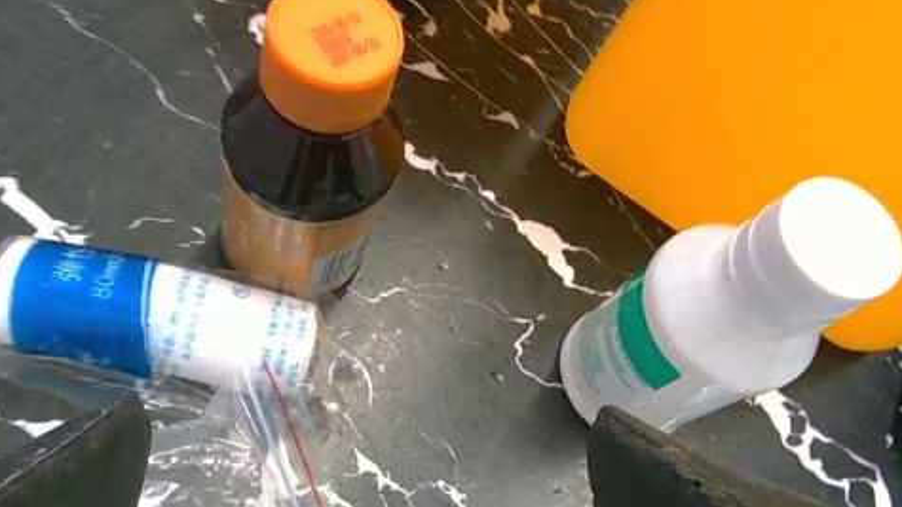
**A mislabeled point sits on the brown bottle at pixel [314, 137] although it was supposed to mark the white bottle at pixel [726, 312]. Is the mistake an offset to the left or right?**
left

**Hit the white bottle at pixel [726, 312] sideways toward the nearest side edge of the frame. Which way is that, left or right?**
right

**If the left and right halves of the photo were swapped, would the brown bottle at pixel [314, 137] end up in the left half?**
no

